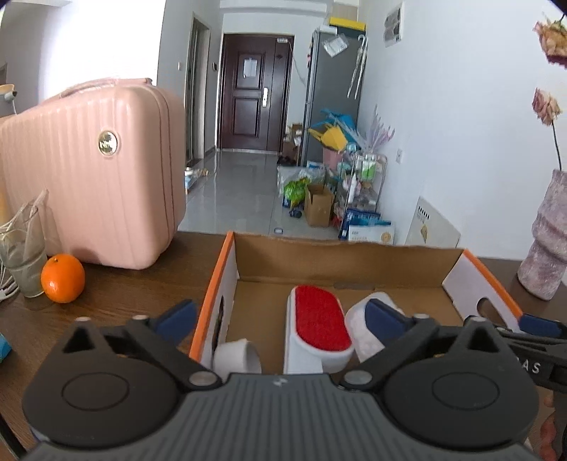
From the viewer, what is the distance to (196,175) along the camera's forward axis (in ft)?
9.201

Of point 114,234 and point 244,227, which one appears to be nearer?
point 114,234

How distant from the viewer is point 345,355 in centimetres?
17.6

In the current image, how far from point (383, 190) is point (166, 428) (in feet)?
6.431

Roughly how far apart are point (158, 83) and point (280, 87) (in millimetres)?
2390

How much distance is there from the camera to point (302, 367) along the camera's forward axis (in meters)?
0.156

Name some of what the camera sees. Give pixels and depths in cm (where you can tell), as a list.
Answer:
- white tape roll (237, 358)
- pink suitcase (88, 177): 23.7 cm
- glass (24, 262)
- orange-rimmed cardboard box (347, 262): 31.9 cm

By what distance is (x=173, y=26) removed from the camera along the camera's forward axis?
73.62 inches

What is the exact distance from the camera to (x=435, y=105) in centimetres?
108.6

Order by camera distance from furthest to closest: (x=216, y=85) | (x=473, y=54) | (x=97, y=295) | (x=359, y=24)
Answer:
(x=216, y=85)
(x=359, y=24)
(x=473, y=54)
(x=97, y=295)

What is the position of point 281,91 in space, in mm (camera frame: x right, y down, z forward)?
(-7, -2368, 3878)

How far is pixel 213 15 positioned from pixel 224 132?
2.047 meters

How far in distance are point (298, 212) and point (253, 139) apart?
98.75 inches

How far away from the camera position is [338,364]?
0.175 m

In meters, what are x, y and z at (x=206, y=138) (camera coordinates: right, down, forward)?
(-1.159, -1.509, 3.786)

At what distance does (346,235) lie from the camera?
1765mm

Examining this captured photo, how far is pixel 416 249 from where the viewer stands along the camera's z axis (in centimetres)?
31.1

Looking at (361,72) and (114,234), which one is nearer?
(114,234)
